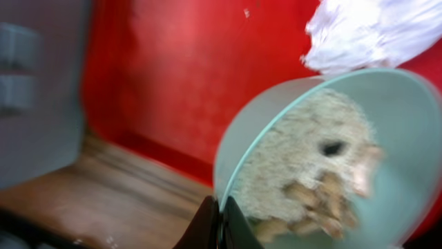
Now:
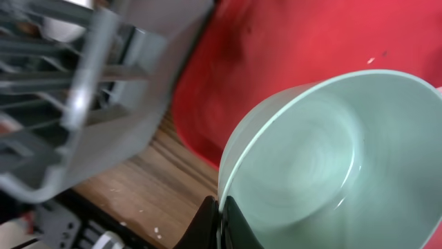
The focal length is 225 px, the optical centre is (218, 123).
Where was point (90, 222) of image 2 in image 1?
[42, 245]
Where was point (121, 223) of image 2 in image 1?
[75, 242]
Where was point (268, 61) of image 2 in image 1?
[161, 40]
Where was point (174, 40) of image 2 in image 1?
[54, 36]
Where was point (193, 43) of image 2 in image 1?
[86, 40]
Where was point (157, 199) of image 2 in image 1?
[102, 206]
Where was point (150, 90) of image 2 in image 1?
[48, 90]
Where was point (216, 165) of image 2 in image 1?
[139, 153]
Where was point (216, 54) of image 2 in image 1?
[114, 47]
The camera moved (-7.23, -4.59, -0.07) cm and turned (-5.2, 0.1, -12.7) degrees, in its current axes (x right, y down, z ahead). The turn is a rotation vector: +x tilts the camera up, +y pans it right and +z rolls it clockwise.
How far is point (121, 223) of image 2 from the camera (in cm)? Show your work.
In image 1: (75, 242)
Lens distortion: small
Without the rotation = (75, 242) rotated by (5.2, -0.1, 12.7) degrees = (60, 185)
Shift in x = 60 - 121 = -61 px
Pixels from centre = 60 - 218 = -158 px
Depth = (focal length × move right - pixels from centre × move ahead) / shift = (225 × (-7.23) - (-158) × (-0.07)) / (-61) = (-1626.75 - 11.06) / (-61) = -1637.81 / (-61) = 26.8 cm
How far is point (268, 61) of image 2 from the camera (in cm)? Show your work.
In image 1: (161, 40)
Lens distortion: small
Without the rotation = (161, 40) rotated by (5.2, -0.1, 12.7) degrees = (181, 5)
Shift in x = 181 - 268 = -87 px
Pixels from centre = 181 - 218 = -37 px
Depth = (focal length × move right - pixels from centre × move ahead) / shift = (225 × (-7.23) - (-37) × (-0.07)) / (-87) = (-1626.75 - 2.59) / (-87) = -1629.34 / (-87) = 18.7 cm
